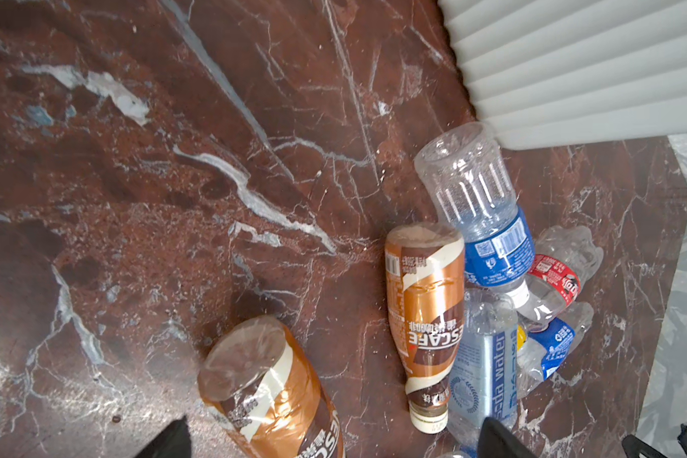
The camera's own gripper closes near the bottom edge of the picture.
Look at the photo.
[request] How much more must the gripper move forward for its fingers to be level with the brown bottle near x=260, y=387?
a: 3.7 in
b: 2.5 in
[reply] b
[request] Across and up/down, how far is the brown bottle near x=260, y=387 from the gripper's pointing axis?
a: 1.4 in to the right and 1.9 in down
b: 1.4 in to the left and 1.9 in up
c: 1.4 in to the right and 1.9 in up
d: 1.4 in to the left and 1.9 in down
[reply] d
